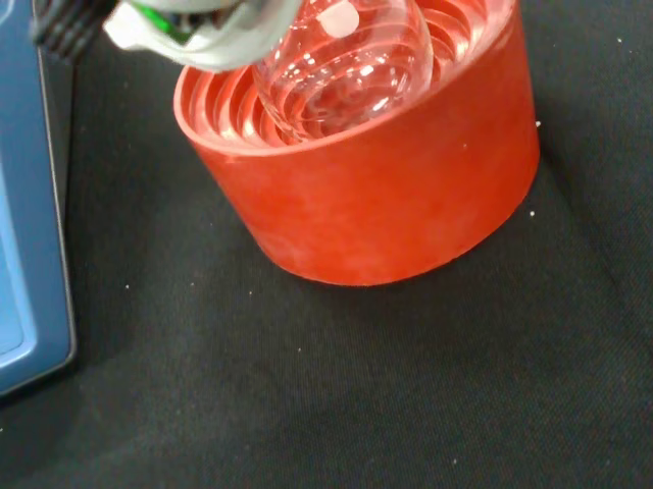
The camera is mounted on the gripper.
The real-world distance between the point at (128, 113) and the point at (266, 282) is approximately 0.137 m.
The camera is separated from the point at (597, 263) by 0.151 m.
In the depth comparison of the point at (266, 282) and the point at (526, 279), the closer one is the point at (526, 279).
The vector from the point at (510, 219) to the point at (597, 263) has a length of 0.026 m.
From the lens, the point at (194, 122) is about 0.167 m away.
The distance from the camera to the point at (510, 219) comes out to 0.168 m.
